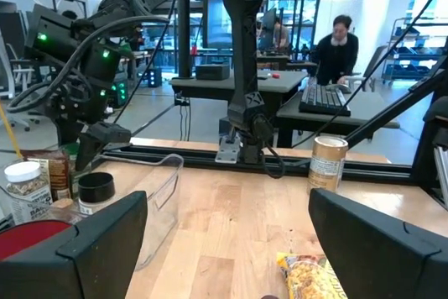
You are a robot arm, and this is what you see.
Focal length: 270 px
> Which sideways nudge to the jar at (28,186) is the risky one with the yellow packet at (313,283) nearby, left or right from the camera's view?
right
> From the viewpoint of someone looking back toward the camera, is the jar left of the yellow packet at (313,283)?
no
